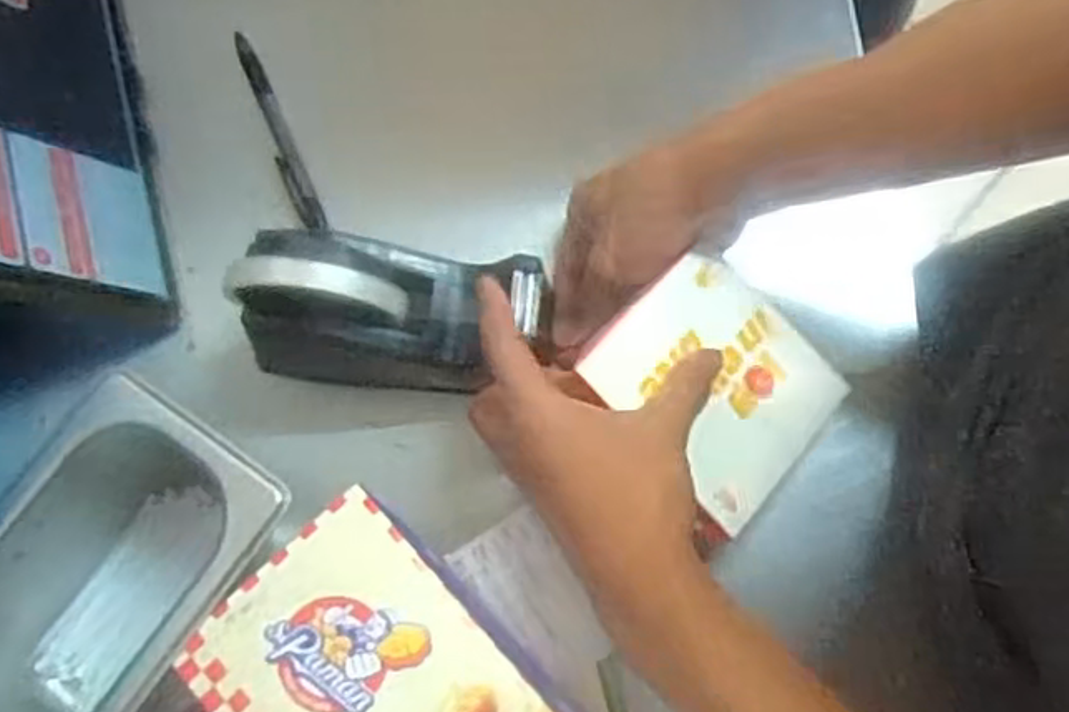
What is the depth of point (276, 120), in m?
0.62
